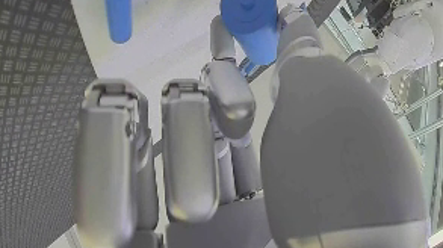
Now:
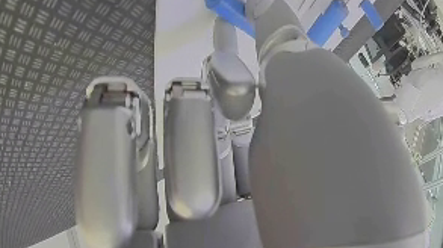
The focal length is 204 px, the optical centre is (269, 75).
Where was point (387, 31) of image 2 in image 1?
out of view
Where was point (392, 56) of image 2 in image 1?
[374, 8]
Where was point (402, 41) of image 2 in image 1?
out of view
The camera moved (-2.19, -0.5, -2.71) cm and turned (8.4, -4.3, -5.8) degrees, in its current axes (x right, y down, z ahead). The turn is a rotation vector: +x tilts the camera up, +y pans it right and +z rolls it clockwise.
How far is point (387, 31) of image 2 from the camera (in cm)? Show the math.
Match in image 1: out of view, so can't triangulate
Depth ≈ 165.2 cm
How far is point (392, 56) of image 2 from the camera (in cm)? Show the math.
Match in image 1: (374, 8)
Lens distortion: too large to triangulate
Depth ≈ 163.9 cm
